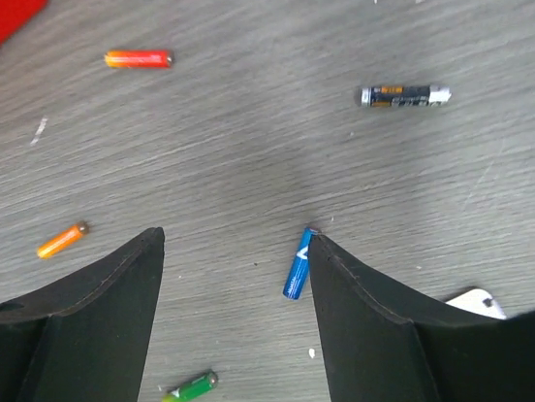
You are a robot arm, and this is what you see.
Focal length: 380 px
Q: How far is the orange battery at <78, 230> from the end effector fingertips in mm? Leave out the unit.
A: 154
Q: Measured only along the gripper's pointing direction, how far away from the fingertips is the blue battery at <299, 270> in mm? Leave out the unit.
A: 25
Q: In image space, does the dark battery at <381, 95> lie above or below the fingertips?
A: above
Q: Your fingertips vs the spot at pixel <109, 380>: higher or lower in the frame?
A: higher
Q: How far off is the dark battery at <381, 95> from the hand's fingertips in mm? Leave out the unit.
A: 111
